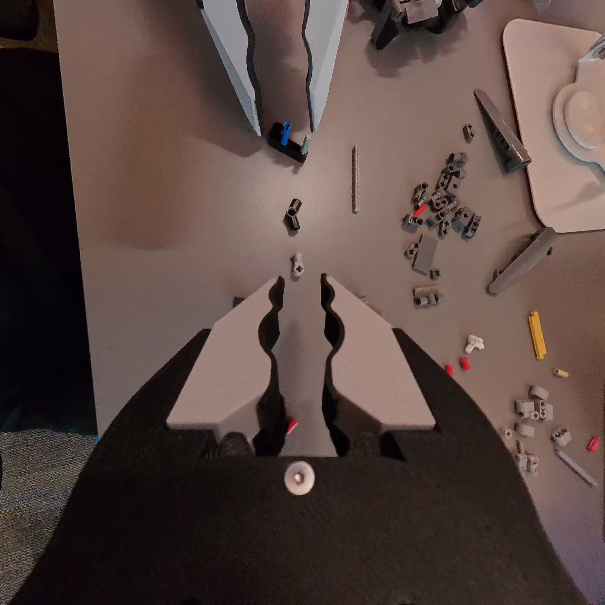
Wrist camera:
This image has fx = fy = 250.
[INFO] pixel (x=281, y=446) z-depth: 17.9 cm
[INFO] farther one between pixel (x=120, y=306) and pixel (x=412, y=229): pixel (x=412, y=229)
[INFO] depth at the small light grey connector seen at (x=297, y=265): 18.5 cm
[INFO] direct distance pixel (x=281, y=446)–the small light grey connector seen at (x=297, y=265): 12.9 cm
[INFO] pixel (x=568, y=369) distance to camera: 24.7 cm
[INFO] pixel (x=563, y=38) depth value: 27.8 cm
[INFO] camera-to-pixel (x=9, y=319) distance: 18.1 cm
